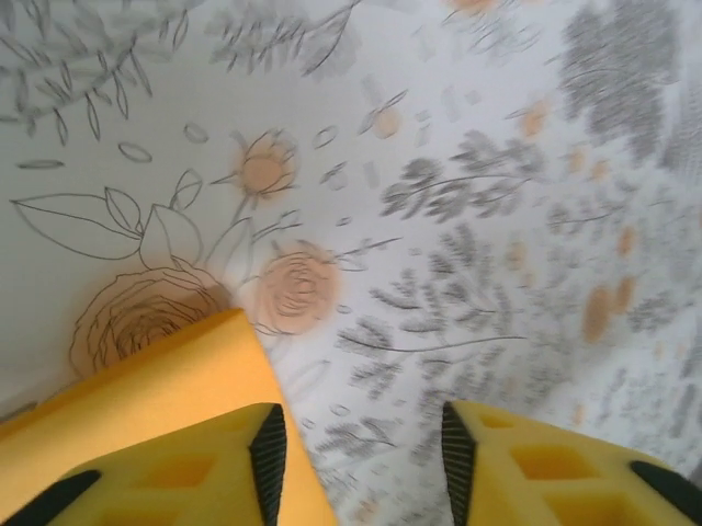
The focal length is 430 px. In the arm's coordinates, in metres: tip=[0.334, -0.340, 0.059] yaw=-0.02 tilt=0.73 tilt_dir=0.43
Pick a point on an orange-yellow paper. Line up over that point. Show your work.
Orange-yellow paper: at (208, 372)
Where the gripper would land: (268, 360)
Offset right in the image: about -0.018 m
Offset up in the image: about 0.002 m
Image right, in the arm's axes = (cos(yaw), sin(yaw)) = (cos(-0.02), sin(-0.02)) = (1.000, -0.020)
Image up, in the arm's axes = (-sin(yaw), cos(yaw)) = (0.020, 1.000)
Move = offset right * image right + offset up * image up = -0.018 * (1.000, -0.020) + 0.002 * (0.020, 1.000) = (-0.018, 0.002) m
New position = tip + move = (0.334, -0.340) + (-0.018, 0.002) = (0.316, -0.338) m
Length of the move = sqrt((-0.018)^2 + 0.002^2) = 0.018 m
Lined up before moving (within 0.02 m)? 0.018 < 0.02, so yes
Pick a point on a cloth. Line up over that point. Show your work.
Cloth: at (440, 196)
Where the gripper would land: (268, 360)
Offset right in the image: about 0.077 m
Offset up in the image: about 0.048 m
Image right, in the arm's axes = (cos(yaw), sin(yaw)) = (cos(-0.02), sin(-0.02)) = (1.000, -0.020)
Image up, in the arm's axes = (-sin(yaw), cos(yaw)) = (0.020, 1.000)
Move = offset right * image right + offset up * image up = 0.077 * (1.000, -0.020) + 0.048 * (0.020, 1.000) = (0.078, 0.046) m
New position = tip + move = (0.334, -0.340) + (0.078, 0.046) = (0.412, -0.294) m
Length of the move = sqrt(0.078^2 + 0.046^2) = 0.091 m
Lined up before moving (within 0.02 m)? 0.091 >= 0.02, so no
